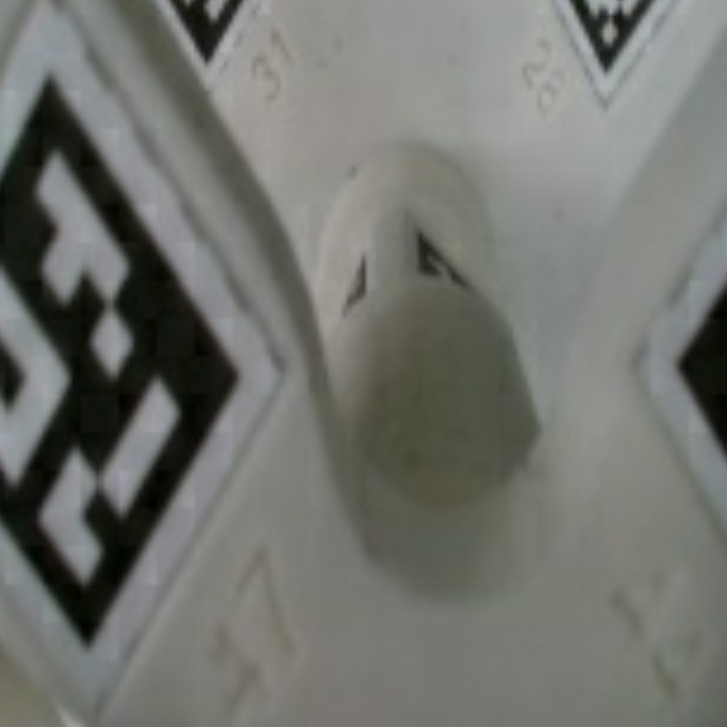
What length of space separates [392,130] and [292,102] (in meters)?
0.023

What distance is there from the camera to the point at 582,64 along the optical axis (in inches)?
6.61

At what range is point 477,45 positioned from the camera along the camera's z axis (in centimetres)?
16.7

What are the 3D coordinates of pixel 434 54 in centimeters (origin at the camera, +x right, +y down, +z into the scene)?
(1.6, -3.9, 16.8)

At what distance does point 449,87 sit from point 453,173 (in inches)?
0.42

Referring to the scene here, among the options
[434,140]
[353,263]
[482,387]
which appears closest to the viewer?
[482,387]

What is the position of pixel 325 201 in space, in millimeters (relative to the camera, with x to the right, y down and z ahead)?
(-9, -21, 175)

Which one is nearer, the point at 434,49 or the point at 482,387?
the point at 482,387

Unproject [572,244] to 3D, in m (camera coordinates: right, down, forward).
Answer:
(0.050, -0.016, 0.177)

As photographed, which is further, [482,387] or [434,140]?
[434,140]

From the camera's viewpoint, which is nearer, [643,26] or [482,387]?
[482,387]

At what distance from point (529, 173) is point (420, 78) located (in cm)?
2.8

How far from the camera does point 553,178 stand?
6.83 inches

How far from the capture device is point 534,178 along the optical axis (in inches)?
6.82

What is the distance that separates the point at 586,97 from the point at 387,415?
0.094 metres

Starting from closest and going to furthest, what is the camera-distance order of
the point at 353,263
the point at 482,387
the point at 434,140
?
the point at 482,387 → the point at 353,263 → the point at 434,140

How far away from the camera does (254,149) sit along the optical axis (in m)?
0.172

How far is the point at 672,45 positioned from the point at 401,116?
0.201 feet

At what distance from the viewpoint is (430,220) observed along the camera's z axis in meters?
0.152

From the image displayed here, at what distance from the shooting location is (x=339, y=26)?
0.167 m

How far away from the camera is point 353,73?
169mm

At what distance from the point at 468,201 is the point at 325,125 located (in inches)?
1.33

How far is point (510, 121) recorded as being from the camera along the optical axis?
17.1 cm
